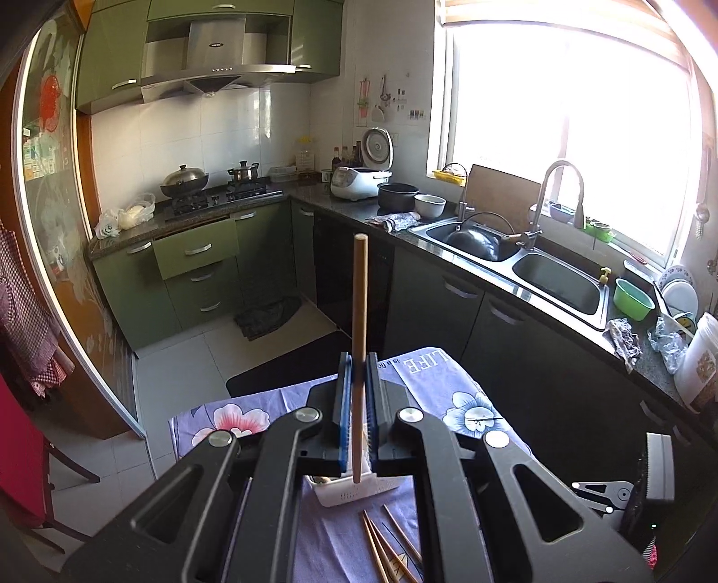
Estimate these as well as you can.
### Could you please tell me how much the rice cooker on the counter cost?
Sorry, the photo can't show that.

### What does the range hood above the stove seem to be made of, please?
It seems to be made mostly of stainless steel.

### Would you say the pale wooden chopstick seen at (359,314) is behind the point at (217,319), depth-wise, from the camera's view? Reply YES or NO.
NO.

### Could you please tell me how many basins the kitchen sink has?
The sink has two basins.

